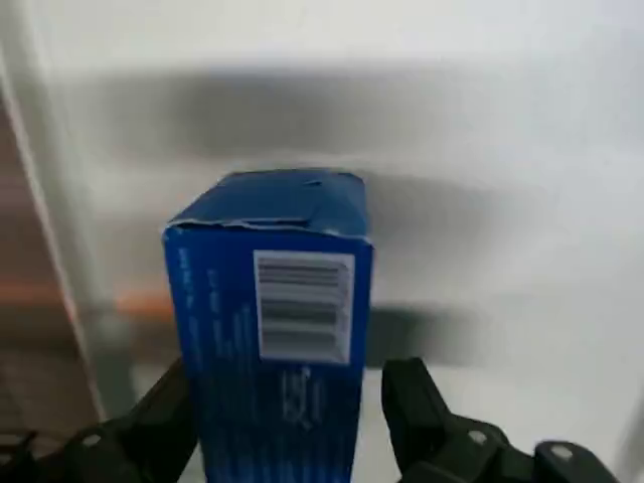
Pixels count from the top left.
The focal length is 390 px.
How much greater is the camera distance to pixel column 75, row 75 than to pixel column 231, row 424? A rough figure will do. 26 millimeters
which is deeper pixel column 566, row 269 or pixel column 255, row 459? pixel column 566, row 269
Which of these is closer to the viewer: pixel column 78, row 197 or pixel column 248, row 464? pixel column 248, row 464
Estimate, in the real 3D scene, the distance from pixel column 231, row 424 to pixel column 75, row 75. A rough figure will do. 134 millimeters
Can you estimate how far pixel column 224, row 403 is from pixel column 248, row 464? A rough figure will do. 25 millimeters
